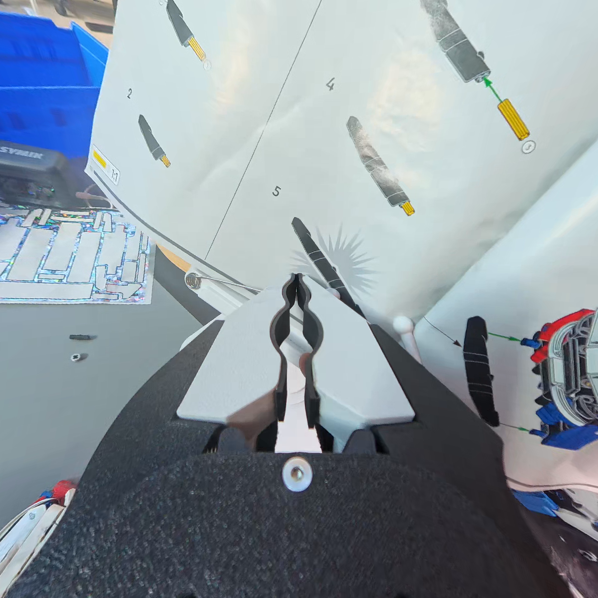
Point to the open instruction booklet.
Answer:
(323, 129)

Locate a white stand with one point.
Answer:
(220, 291)

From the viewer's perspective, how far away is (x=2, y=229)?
0.996 ft

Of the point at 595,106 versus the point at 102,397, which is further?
the point at 102,397

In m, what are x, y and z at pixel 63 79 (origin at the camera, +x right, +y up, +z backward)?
(-0.434, 0.404, -0.463)

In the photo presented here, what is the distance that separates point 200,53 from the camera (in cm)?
12.9

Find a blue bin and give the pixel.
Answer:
(42, 81)

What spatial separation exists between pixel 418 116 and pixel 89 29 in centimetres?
349.2

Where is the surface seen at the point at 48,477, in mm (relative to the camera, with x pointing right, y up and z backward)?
(-207, -148, -207)

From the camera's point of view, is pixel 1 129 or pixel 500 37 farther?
pixel 1 129

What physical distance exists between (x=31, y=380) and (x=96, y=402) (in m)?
0.061

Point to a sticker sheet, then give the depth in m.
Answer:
(71, 255), 0.314 m

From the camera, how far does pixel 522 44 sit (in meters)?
0.094

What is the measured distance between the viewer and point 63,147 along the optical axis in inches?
14.96

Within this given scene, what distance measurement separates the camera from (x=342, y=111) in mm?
119

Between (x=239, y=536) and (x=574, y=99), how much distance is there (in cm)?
16.8

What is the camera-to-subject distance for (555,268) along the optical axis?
0.102 m

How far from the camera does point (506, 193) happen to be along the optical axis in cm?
10.8

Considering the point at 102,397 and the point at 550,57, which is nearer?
the point at 550,57

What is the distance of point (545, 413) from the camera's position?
0.392 feet

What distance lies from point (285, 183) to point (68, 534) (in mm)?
144
